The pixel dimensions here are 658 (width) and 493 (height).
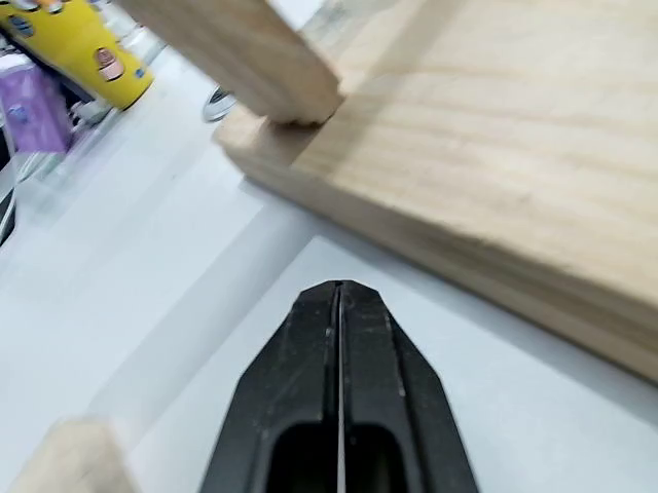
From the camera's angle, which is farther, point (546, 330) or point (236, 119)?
point (236, 119)

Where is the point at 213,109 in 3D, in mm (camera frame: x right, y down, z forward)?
(-90, -117, 229)

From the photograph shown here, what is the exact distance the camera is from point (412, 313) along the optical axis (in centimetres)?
8.4

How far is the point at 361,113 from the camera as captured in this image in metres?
0.096

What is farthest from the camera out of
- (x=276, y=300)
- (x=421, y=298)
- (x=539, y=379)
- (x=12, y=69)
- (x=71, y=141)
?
(x=71, y=141)

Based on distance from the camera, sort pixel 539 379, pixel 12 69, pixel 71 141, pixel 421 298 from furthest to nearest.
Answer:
pixel 71 141, pixel 12 69, pixel 421 298, pixel 539 379

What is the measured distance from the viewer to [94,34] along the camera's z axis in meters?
0.345

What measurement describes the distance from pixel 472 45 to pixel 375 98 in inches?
1.13

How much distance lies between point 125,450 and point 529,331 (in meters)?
0.136

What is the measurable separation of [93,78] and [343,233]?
443 mm

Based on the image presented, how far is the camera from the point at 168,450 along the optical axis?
103mm

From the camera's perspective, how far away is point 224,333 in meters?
0.116

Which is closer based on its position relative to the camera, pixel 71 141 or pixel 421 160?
pixel 421 160

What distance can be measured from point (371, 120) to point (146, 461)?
13.3cm

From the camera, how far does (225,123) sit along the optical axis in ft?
0.465

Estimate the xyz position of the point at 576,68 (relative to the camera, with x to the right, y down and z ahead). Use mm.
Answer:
(52, -43, 66)

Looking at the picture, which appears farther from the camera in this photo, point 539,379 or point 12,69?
point 12,69

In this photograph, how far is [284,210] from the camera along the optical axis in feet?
0.435

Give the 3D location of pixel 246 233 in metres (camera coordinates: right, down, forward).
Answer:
(-0.040, -0.016, 0.139)

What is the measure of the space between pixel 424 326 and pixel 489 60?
71 mm

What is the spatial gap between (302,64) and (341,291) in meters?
0.067

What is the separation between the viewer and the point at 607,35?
0.066m

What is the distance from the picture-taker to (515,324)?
7.1cm
